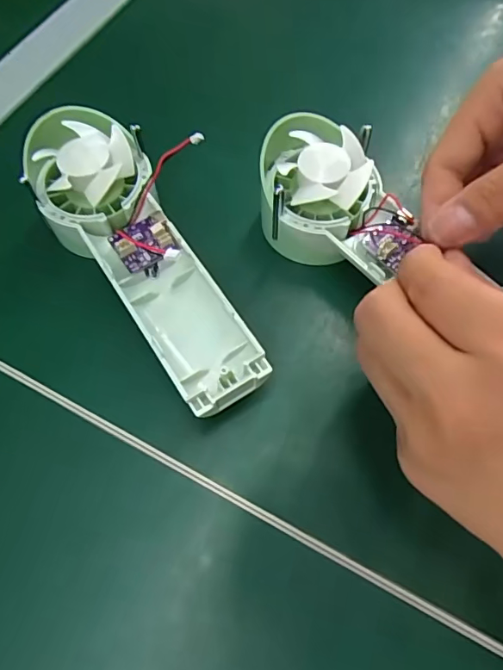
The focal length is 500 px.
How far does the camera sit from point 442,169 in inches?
8.86

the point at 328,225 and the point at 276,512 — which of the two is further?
the point at 328,225

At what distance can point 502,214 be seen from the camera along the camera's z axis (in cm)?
20.0

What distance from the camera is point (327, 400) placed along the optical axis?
0.809 feet

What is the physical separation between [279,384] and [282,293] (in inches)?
2.14

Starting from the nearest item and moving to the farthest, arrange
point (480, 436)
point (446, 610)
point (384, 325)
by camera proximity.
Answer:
point (480, 436)
point (384, 325)
point (446, 610)

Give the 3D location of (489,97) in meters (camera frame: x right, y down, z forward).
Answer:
(0.100, -0.099, 0.210)

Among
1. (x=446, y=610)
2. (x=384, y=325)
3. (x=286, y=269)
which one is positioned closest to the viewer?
(x=384, y=325)

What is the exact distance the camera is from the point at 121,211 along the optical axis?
26.4cm

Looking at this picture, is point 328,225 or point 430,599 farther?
point 328,225

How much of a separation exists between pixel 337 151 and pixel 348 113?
0.41 m

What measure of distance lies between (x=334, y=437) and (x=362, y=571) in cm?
6.0

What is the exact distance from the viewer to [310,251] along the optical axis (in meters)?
0.27

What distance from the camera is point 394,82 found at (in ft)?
1.92

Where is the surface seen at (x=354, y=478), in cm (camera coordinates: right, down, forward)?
(4.9, 6.8, 23.8)

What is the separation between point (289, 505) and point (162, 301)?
11.4 centimetres

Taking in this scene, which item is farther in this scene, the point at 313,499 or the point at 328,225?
the point at 328,225

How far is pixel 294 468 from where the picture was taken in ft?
0.77

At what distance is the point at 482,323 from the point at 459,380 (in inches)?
0.73

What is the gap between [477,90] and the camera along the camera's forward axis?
21.1 centimetres

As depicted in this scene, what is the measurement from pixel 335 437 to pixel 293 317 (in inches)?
2.60

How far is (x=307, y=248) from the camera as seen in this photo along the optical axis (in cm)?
26.5

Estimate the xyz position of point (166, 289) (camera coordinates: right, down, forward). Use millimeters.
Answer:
(-43, -23, 252)
